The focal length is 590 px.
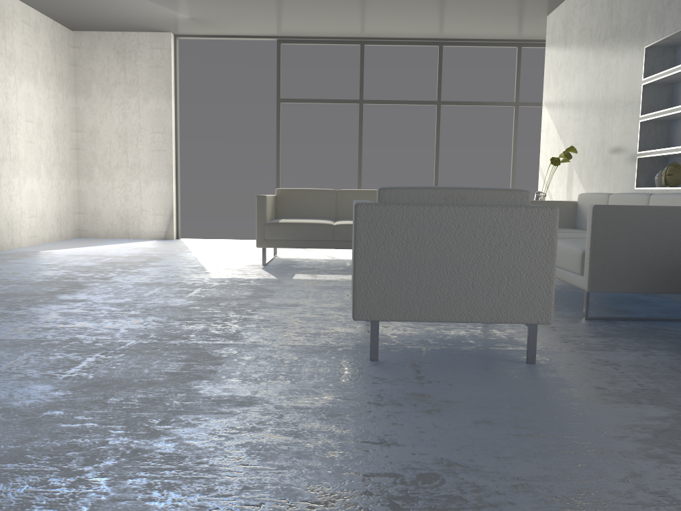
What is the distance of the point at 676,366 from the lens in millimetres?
2249

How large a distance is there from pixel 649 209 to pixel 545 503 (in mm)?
2168

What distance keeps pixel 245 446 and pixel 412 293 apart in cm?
95

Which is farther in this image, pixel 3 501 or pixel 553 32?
pixel 553 32

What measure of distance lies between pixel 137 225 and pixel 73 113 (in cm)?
155

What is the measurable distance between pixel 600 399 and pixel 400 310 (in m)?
0.73

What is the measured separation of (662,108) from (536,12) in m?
2.45

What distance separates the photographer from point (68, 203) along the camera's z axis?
7.15m

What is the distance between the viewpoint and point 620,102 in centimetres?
449

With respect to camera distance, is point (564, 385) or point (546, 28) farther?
point (546, 28)

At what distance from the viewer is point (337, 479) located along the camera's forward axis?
132 cm

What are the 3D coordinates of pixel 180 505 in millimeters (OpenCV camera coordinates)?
(-322, 503, 1200)

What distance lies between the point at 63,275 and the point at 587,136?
4.36 meters

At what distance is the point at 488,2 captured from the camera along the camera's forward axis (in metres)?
5.82

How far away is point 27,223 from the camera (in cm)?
626

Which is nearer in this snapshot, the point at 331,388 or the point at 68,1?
the point at 331,388

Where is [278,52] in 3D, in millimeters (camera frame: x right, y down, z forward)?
(-759, -2499, 7314)

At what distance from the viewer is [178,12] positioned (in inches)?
249

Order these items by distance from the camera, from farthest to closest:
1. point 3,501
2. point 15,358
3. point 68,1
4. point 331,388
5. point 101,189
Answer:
point 101,189 → point 68,1 → point 15,358 → point 331,388 → point 3,501

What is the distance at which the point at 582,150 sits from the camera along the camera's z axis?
5.23 m

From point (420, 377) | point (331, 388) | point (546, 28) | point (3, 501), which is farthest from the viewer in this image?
point (546, 28)

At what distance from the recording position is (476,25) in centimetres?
664

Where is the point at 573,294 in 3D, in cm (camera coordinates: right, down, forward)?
(151, 25, 384)
